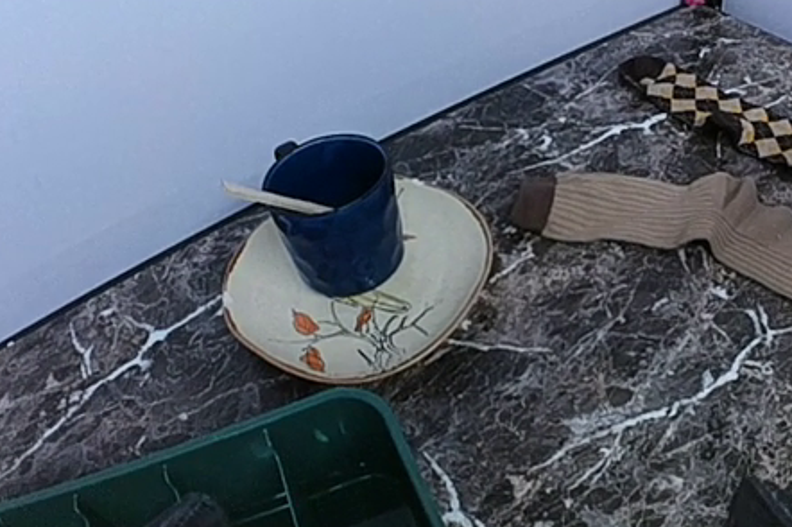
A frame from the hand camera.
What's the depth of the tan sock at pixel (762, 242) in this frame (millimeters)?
Approximately 441 mm
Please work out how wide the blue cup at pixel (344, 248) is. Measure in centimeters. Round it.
Approximately 8 cm
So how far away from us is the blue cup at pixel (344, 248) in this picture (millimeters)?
Approximately 398 mm
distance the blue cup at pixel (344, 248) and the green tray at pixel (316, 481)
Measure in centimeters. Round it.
Approximately 15 cm
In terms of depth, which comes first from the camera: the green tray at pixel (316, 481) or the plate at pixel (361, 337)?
The green tray
